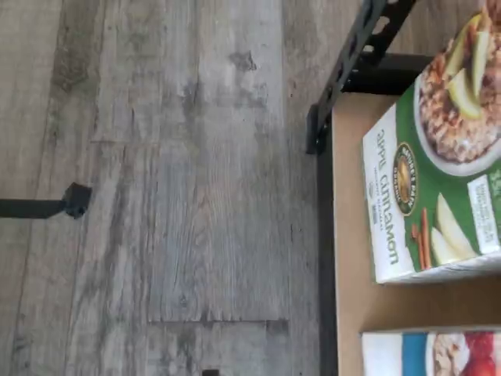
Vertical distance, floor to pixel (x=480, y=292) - 7.5 cm
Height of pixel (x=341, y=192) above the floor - 7.7 cm
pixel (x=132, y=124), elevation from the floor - 0.0 cm
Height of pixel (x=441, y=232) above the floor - 19.9 cm
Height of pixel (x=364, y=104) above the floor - 8.1 cm
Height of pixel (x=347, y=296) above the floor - 7.6 cm
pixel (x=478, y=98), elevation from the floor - 25.2 cm
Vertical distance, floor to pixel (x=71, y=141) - 0.0 cm
